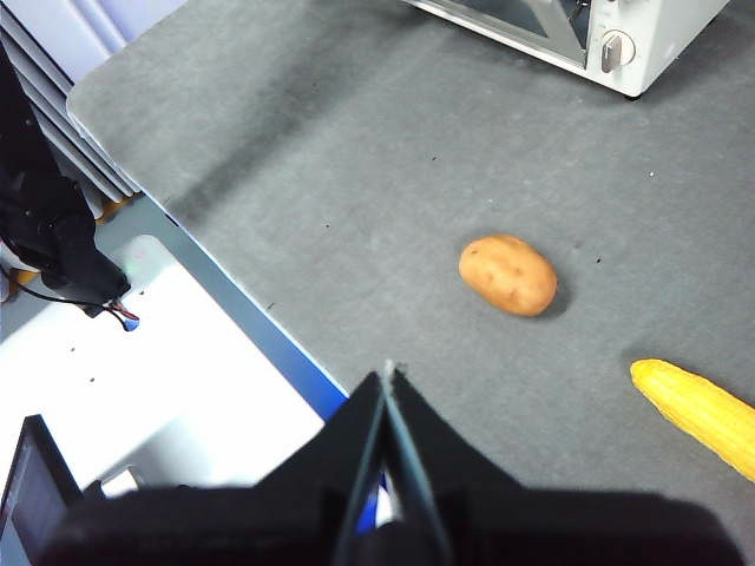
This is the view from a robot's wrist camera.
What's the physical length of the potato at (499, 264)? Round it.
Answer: 3in
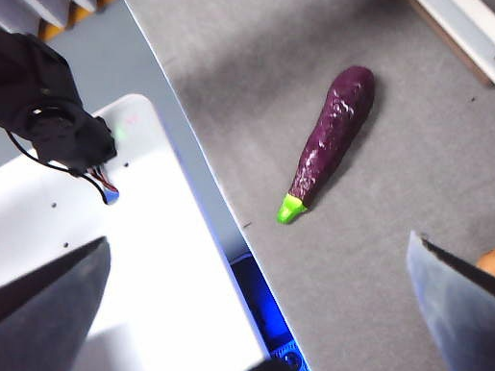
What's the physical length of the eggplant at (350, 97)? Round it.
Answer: 6in
